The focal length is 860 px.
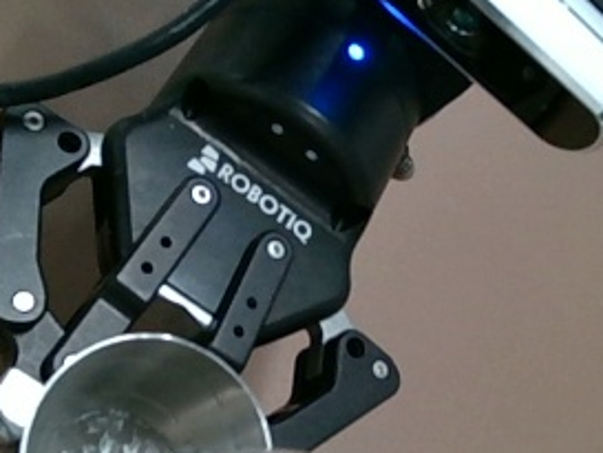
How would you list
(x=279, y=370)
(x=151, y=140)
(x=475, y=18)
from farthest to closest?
1. (x=279, y=370)
2. (x=151, y=140)
3. (x=475, y=18)

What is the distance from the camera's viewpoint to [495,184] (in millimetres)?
437

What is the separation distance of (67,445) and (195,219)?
6.0 cm

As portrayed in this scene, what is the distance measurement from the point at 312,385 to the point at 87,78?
102 millimetres

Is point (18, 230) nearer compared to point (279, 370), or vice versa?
point (18, 230)

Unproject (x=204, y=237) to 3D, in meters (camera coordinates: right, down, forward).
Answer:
(-0.024, 0.003, 0.209)

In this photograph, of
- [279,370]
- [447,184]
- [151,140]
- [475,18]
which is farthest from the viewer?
[447,184]

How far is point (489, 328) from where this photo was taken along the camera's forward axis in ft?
1.272

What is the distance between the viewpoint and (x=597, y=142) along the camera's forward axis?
0.206 meters

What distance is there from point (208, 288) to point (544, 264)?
10.27 inches

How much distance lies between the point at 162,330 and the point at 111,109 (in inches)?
7.06

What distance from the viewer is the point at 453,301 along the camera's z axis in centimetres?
38.7

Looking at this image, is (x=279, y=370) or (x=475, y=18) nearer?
(x=475, y=18)

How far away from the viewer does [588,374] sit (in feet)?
1.313

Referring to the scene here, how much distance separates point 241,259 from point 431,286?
0.190 m

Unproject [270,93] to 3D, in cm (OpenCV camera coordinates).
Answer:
(-0.8, -3.2, 21.3)

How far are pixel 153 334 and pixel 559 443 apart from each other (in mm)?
251

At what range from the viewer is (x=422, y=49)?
23.2cm

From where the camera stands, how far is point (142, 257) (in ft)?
0.649

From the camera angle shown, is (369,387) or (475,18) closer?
(475,18)

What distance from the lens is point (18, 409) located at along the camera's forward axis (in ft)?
0.585

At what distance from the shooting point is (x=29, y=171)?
204 mm

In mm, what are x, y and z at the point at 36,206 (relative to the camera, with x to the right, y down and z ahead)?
(-62, -5, 201)
